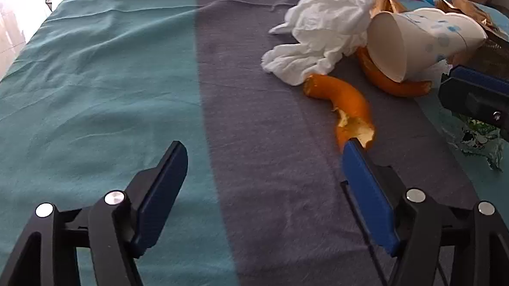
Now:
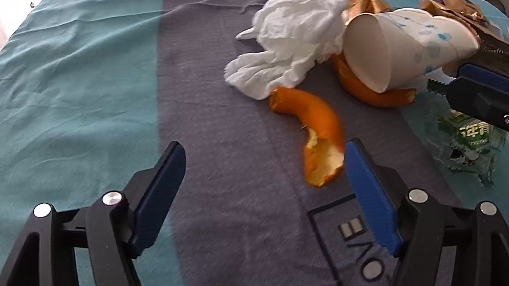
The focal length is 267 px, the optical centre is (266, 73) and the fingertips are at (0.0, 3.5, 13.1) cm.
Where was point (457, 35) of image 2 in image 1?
[466, 28]
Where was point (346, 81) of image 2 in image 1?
[369, 72]
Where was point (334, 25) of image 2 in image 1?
[363, 20]
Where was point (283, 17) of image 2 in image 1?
[319, 12]
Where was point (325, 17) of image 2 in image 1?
[356, 12]
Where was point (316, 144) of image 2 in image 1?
[346, 124]
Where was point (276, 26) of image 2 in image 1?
[312, 19]
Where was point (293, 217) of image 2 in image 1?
[328, 186]
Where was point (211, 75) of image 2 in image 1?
[248, 64]
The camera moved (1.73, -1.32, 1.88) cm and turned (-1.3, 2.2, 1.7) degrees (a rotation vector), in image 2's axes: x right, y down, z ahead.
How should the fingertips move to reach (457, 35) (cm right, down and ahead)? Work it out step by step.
Match in image 1: (466, 28)
Lens distortion: too large to triangulate
Depth by eye ≈ 13.9 cm
Right of the camera ≈ 12.4 cm
Down from the camera ≈ -2.5 cm
From the fingertips = (right, down, depth) - fingertips = (12.4, -2.5, 13.9) - (0.0, 3.5, 13.1) = (12.4, -6.0, 0.8) cm
If I closed now, would that point be between the fingertips? no
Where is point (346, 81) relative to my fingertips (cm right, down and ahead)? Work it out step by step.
Match in image 1: (369, 72)
Lens distortion: small
With the camera's turn undone = (369, 72) rotated by (1.3, -2.2, -1.7) degrees = (357, 63)
Parallax in y = 63 - 81 = -18 px
Pixels from centre = 63 - 73 = -10 px
Depth = (focal length * move down - pixels from centre * move ahead) / parallax = (267 * (-1.32) - (-10) * 1.88) / (-18) = (-352.44 - (-18.8)) / (-18) = -333.64 / (-18) = 18.5 cm
Right of the camera ≈ 5.7 cm
Down from the camera ≈ 0.5 cm
From the fingertips = (right, down, depth) - fingertips = (5.7, 0.5, 18.5) - (0.0, 3.5, 13.1) = (5.7, -3.0, 5.4) cm
If I closed now, would that point be between the fingertips? no
